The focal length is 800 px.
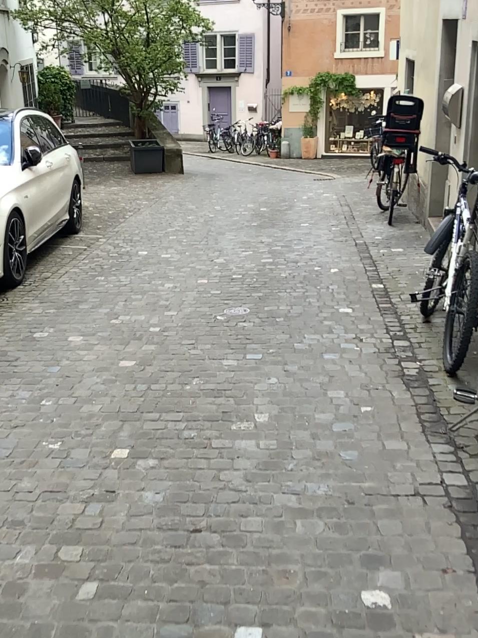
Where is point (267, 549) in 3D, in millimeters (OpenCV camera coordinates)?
(95, 779, 2703)

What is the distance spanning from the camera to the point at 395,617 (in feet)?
7.75

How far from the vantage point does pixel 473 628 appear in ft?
7.59

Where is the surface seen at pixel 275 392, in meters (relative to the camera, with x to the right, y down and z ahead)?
(0.18, 0.37, 4.09)

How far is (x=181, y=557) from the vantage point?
8.72 ft

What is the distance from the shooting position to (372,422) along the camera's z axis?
12.2ft

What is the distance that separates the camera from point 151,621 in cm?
233

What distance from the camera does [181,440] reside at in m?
3.56

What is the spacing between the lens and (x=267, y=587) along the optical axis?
8.19 feet

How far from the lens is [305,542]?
2747mm

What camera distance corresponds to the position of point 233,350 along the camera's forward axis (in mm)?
4691

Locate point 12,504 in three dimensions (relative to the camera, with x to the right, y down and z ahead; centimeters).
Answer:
(-87, 71, 301)
